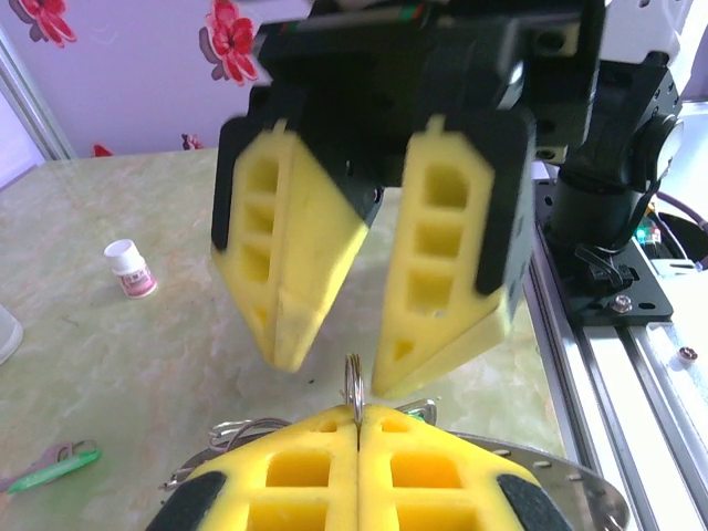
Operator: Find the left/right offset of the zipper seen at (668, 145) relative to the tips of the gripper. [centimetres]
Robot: The camera can't see the zipper from here.
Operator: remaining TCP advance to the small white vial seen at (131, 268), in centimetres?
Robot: Approximately 26.5 centimeters.
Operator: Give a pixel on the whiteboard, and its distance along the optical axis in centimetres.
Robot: No whiteboard in view, so I can't say.
